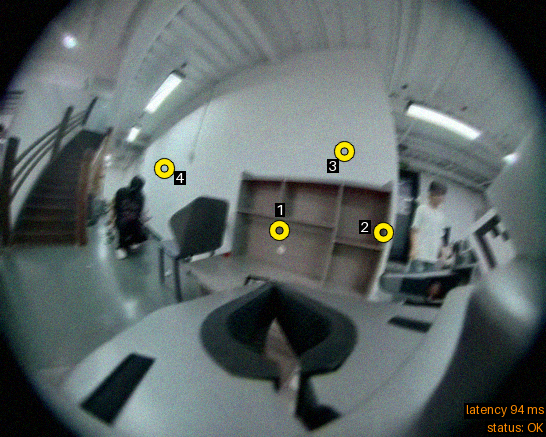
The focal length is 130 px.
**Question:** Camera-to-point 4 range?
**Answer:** 1.73 m.

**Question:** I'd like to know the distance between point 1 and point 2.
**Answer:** 0.60 m.

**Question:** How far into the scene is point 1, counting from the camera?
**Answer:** 0.85 m.

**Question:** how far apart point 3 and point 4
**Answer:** 2.54 m.

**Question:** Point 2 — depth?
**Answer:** 0.52 m.

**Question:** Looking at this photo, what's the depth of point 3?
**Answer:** 0.68 m.

